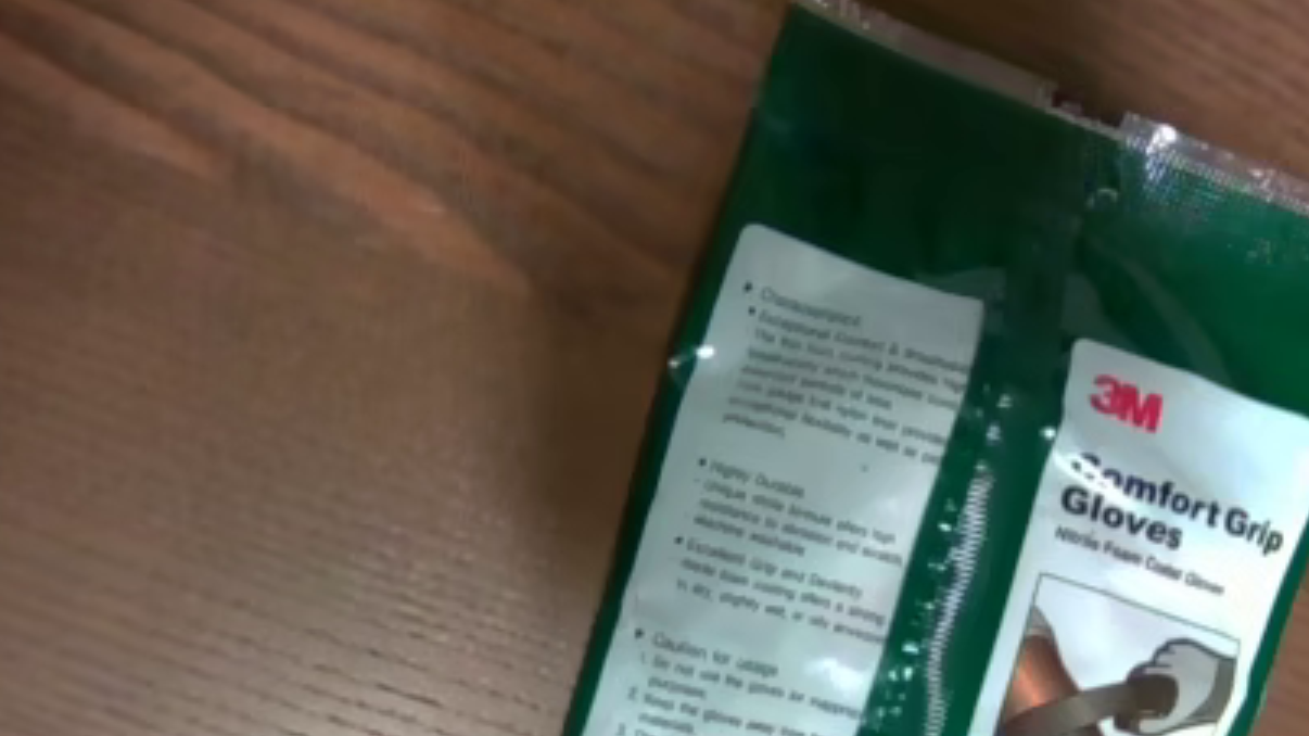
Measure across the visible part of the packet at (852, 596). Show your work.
True span ≈ 13.5 cm
Edges: (628, 523), (1249, 727)
Apparent span = √((1249 − 628)² + (727 − 523)²) = 654 px
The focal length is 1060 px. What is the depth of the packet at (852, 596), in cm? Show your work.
Distance = focal length × true span / apparent span = 1060 × 13.5 / 654 = 21.9 cm
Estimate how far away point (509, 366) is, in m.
0.204
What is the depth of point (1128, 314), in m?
0.212
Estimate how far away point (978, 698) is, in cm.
20.2
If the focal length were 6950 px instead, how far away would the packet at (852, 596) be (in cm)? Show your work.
Distance = focal length × true span / apparent span = 6950 × 13.5 / 654 = 143.5 cm
